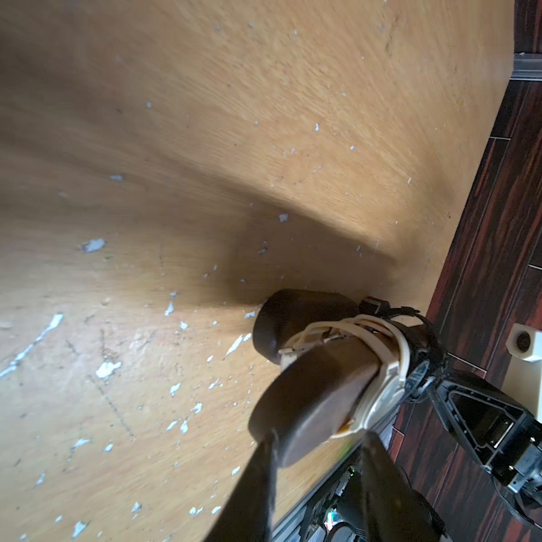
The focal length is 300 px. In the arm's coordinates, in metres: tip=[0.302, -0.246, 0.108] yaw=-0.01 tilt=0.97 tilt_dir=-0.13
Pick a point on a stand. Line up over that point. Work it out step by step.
Stand: pixel (311, 404)
Where the gripper would land: (147, 324)
Error right in the image: about 0.017 m
Error up in the image: about -0.011 m
Image right, in the arm's axes = (cos(yaw), sin(yaw)) = (cos(-0.01), sin(-0.01)) = (1.000, -0.010)
Image up, in the arm's axes = (-sin(yaw), cos(yaw)) = (0.010, 1.000)
Move = error right * image right + error up * image up = 0.017 * (1.000, -0.010) + (-0.011) * (0.010, 1.000) = (0.017, -0.011) m
Target = tip + move = (0.302, -0.246) + (0.017, -0.011) = (0.319, -0.257) m
Distance to move = sqrt(0.017^2 + (-0.011)^2) = 0.02025 m
Already lined up (within 0.02 m)? 0.02025 >= 0.02, so no
